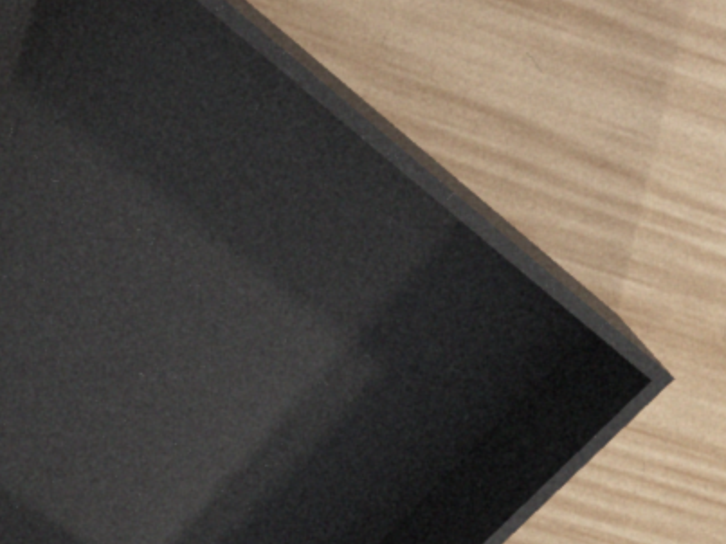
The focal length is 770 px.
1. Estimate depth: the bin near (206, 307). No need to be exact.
26 centimetres or so.
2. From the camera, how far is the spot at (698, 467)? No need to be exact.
28 centimetres, roughly.
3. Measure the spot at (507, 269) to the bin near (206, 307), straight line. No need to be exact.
I'd say 10 centimetres.
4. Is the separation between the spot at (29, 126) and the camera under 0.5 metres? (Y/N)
Y
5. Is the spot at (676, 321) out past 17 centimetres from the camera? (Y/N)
Y
